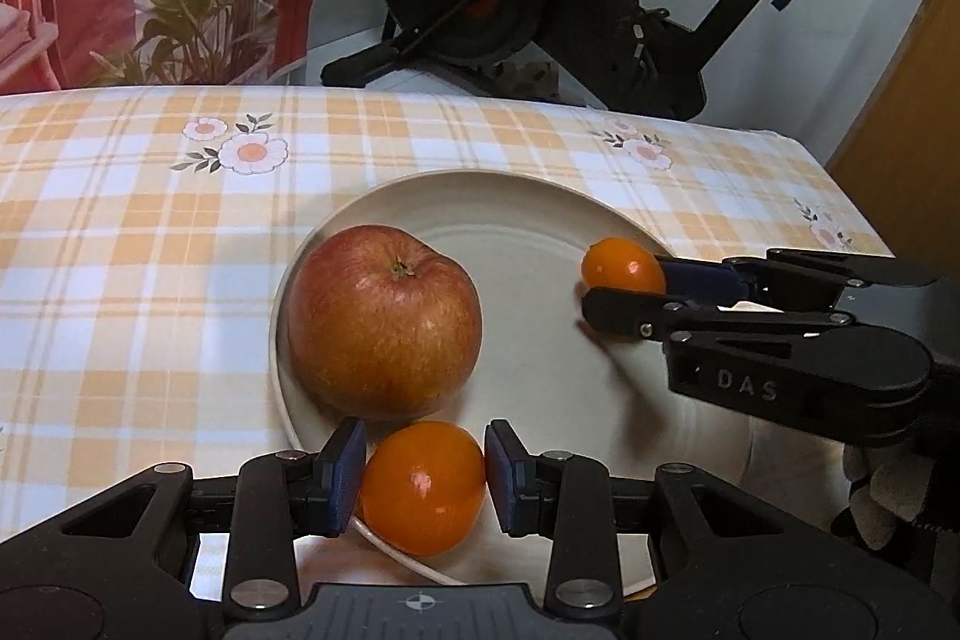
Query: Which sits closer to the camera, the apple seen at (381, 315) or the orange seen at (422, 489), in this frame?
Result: The orange, I think.
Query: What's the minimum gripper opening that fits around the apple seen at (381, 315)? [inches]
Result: About 2.5 in across.
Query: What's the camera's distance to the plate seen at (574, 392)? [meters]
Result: The plate seen at (574, 392) sits about 0.219 m away.
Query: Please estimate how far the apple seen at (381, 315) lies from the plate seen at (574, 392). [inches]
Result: It comes to 4.0 in.
